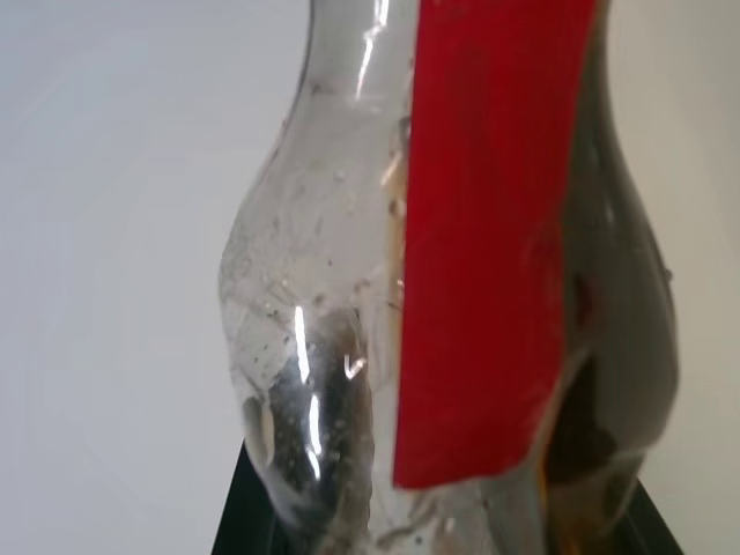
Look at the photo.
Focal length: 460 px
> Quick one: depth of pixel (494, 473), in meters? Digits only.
0.075
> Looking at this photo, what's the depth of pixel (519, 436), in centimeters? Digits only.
9.1
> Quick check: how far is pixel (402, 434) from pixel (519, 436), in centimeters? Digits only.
2.6
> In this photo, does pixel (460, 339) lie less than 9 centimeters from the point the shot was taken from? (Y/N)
N
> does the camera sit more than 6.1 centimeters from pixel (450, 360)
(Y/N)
Y
